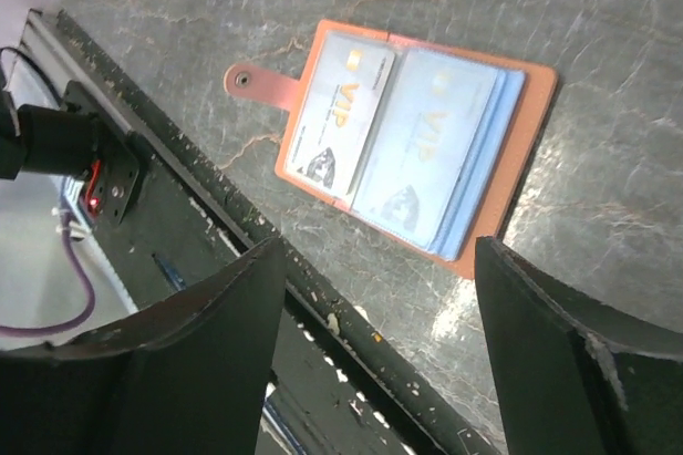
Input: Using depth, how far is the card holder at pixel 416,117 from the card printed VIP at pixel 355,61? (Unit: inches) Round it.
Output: 2 inches.
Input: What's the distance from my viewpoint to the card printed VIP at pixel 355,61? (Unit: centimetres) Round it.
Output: 28 centimetres.
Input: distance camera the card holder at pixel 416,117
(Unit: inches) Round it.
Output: 10 inches.
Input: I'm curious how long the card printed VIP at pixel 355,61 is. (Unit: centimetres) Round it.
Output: 9 centimetres.
